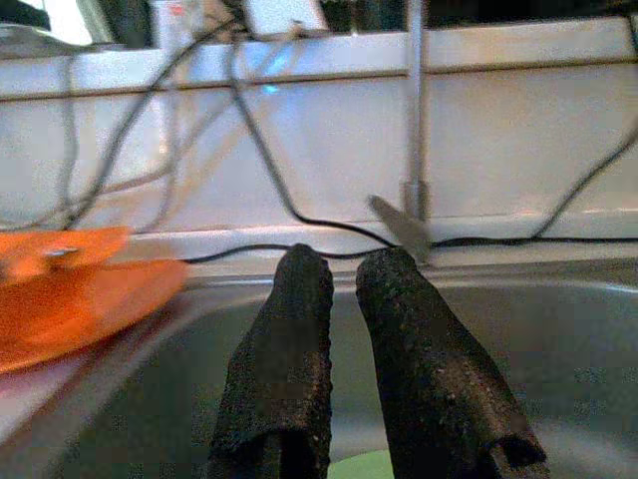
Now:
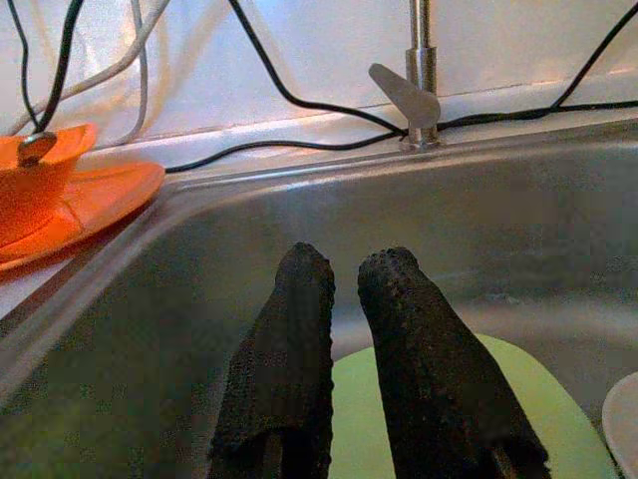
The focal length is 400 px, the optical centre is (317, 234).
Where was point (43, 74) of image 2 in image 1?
[86, 170]
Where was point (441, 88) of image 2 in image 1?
[433, 211]
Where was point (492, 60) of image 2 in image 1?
[479, 191]
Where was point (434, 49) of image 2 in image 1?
[427, 183]
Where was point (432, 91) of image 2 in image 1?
[423, 220]
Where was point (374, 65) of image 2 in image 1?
[374, 197]
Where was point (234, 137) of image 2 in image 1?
[243, 237]
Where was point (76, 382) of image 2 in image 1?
out of view
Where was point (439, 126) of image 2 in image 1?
[429, 245]
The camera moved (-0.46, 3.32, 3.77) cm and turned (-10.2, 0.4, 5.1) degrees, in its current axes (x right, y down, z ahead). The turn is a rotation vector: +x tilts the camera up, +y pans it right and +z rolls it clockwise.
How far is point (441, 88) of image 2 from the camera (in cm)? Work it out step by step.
In image 1: (433, 211)
Lens distortion: small
With the camera's turn undone = (433, 211) rotated by (10.2, -0.4, -5.1) degrees = (427, 128)
Shift in y = 128 - 88 = 40 px
Pixels from centre = 128 - 234 = -106 px
Depth = (focal length × move down - pixels from centre × move ahead) / shift = (400 × 3.32 - (-106) × 3.77) / 40 = (1328 - (-399.62)) / 40 = 1727.62 / 40 = 43.2 cm
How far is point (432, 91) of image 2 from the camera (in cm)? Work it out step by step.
In image 1: (423, 220)
Lens distortion: small
With the camera's turn undone = (423, 220) rotated by (10.2, -0.4, -5.1) degrees = (418, 138)
Shift in y = 138 - 91 = 47 px
Pixels from centre = 138 - 234 = -96 px
Depth = (focal length × move down - pixels from centre × move ahead) / shift = (400 × 3.32 - (-96) × 3.77) / 47 = (1328 - (-361.92)) / 47 = 1689.92 / 47 = 36.0 cm
